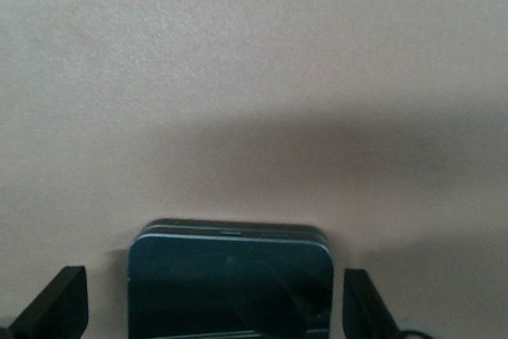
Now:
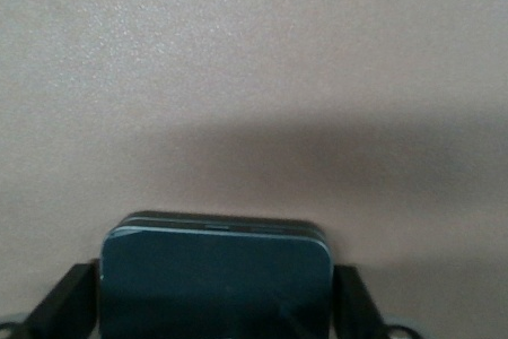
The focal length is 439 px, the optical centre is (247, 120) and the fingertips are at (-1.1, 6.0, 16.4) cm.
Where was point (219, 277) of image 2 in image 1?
[233, 273]
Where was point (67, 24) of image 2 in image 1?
[90, 51]
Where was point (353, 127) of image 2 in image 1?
[353, 125]
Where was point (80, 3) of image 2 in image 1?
[103, 33]
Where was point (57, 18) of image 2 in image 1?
[81, 46]
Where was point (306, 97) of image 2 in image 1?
[308, 95]
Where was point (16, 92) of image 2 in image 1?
[45, 114]
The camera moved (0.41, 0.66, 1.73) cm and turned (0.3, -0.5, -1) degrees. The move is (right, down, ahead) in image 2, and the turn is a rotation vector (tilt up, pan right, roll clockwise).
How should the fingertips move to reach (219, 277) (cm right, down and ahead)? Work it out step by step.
Match in image 1: (233, 273)
Lens distortion: small
With the camera's turn undone = (233, 273) rotated by (-0.3, 0.5, 1) degrees = (234, 275)
Disparity in x = 234 - 219 = 15 px
Pixels from centre = 234 - 247 = -13 px
Depth = (focal length × move right - pixels from centre × move ahead) / disparity = (439 × 0.41 - (-13) × 1.73) / 15 = (179.99 - (-22.49)) / 15 = 202.48 / 15 = 13.5 cm
Right of the camera = (x - centre x) × depth / focal length = (219 - 247) × 13.5 / 439 = -0.9 cm
Down from the camera = (y - centre y) × depth / focal length = (277 - 120) × 13.5 / 439 = 4.8 cm
Offset = (right, down, depth) - fingertips = (-0.9, 4.8, 13.5) - (-1.1, 6.0, 16.4) = (0.2, -1.2, -2.9) cm
Between the fingers? maybe
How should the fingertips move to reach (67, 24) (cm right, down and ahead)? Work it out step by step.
Match in image 1: (90, 51)
Lens distortion: small
With the camera's turn undone = (90, 51) rotated by (-0.3, 0.5, 1) degrees = (96, 51)
Disparity in x = 96 - 67 = 29 px
Pixels from centre = 96 - 247 = -151 px
Depth = (focal length × move right - pixels from centre × move ahead) / disparity = (439 × 0.41 - (-151) × 1.73) / 29 = (179.99 - (-261.23)) / 29 = 441.22 / 29 = 15.2 cm
Right of the camera = (x - centre x) × depth / focal length = (67 - 247) × 15.2 / 439 = -6.2 cm
Down from the camera = (y - centre y) × depth / focal length = (24 - 120) × 15.2 / 439 = -3.3 cm
Offset = (right, down, depth) - fingertips = (-6.2, -3.3, 15.2) - (-1.1, 6.0, 16.4) = (-5.1, -9.3, -1.2) cm
Between the fingers? no
